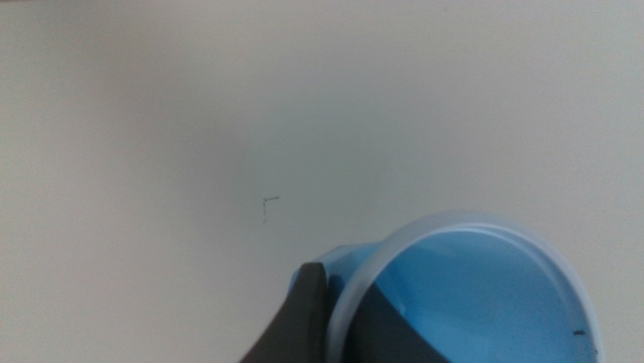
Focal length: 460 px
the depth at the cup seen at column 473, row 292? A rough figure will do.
16 cm
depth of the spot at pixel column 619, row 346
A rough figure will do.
24 cm
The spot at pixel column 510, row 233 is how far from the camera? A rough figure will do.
25 cm
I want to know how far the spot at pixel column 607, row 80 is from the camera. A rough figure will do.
28 cm
